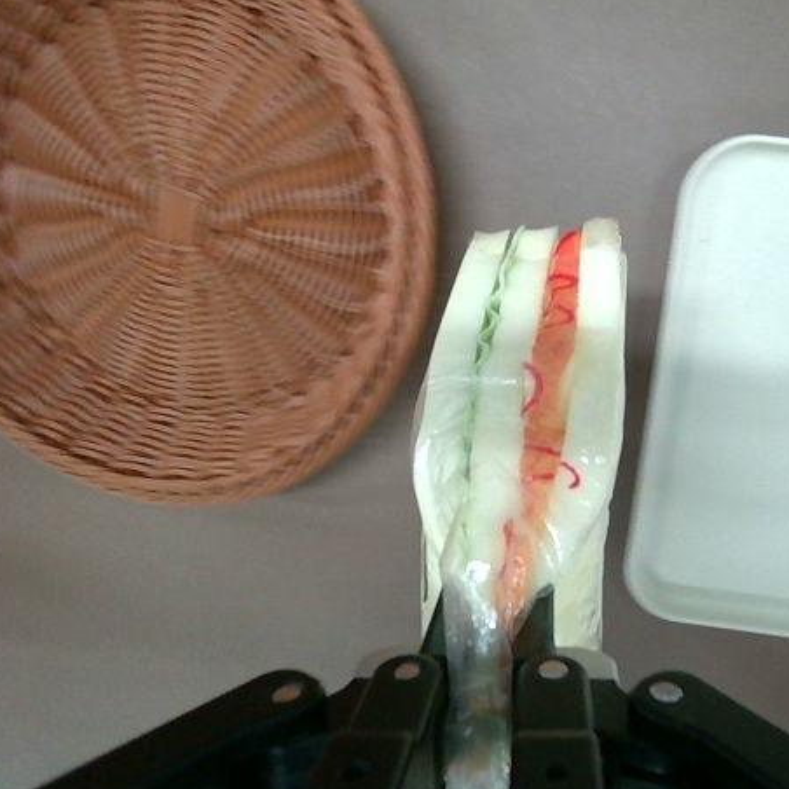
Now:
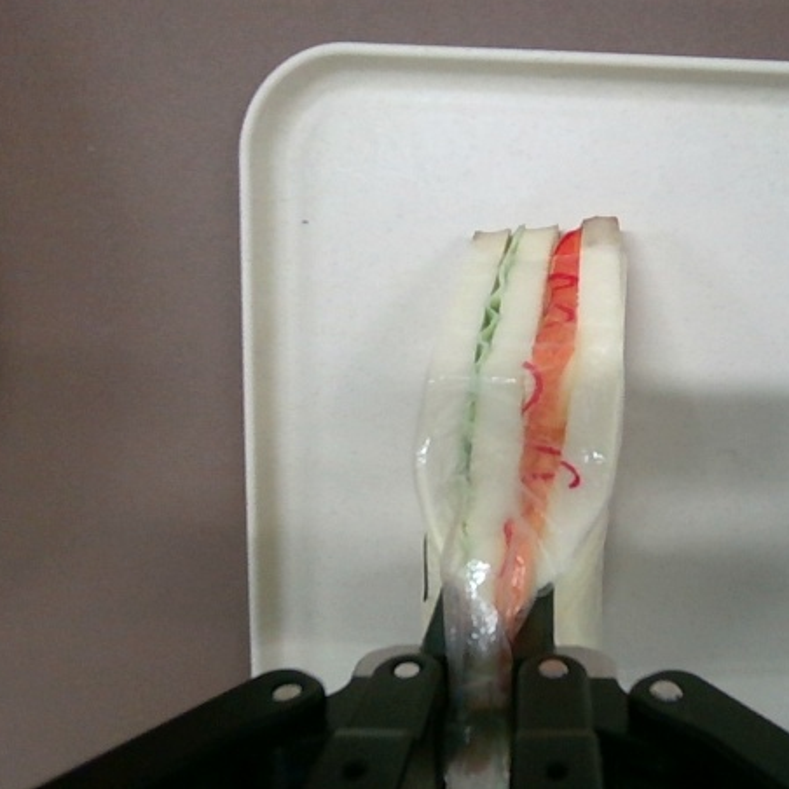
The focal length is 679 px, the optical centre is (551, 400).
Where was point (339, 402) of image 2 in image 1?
[707, 355]
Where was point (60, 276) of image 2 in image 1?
hidden
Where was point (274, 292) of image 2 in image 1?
[678, 283]
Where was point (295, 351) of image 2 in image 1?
[683, 321]
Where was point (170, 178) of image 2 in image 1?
[613, 205]
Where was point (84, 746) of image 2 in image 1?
hidden
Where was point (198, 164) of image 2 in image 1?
[634, 197]
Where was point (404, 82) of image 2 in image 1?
[783, 155]
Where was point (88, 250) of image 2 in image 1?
hidden
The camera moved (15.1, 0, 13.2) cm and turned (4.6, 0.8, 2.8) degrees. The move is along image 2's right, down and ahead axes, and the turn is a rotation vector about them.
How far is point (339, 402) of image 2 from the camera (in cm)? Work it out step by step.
Match in image 1: (707, 355)
Lens distortion: small
Without the rotation = (707, 355) rotated by (-4.6, -0.8, -2.8) degrees = (696, 402)
Parallax in x = 696 - 339 = 357 px
Pixels from centre = 696 - 551 = 145 px
Depth = (focal length * move right - pixels from centre * move ahead) / parallax = (679 * 15.1 - 145 * 13.2) / 357 = (10252.9 - 1914) / 357 = 8338.9 / 357 = 23.4 cm
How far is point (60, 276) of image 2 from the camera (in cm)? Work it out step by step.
Match in image 1: hidden, so can't triangulate
Depth ~ 23.4 cm
